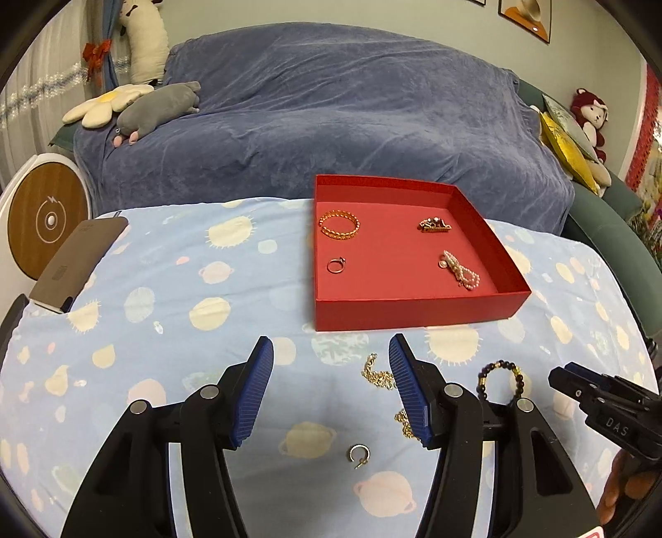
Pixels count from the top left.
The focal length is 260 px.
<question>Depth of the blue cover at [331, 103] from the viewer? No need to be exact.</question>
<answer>It's 0.90m away.</answer>
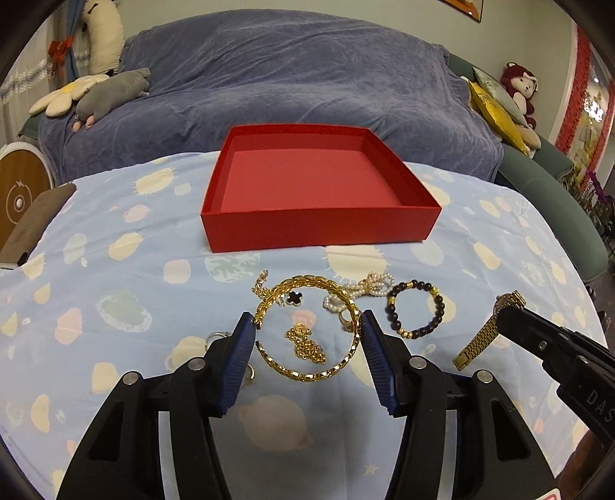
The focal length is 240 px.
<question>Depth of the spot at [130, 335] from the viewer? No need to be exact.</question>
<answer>It's 0.15m away.</answer>
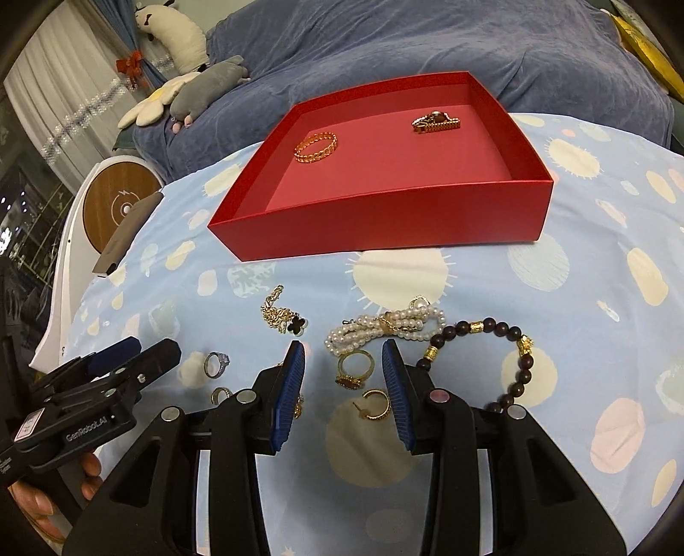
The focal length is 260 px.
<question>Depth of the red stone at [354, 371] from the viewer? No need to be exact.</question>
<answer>It's 0.14m away.</answer>
